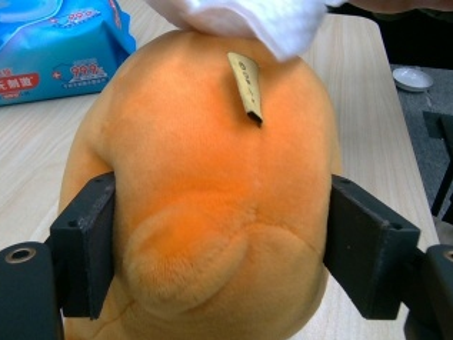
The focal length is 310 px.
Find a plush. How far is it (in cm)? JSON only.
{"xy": [225, 176], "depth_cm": 7.5}
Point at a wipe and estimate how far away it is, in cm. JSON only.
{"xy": [282, 22], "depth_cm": 9.0}
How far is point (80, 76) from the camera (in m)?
0.258
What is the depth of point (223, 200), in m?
0.074
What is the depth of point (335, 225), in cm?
8.6
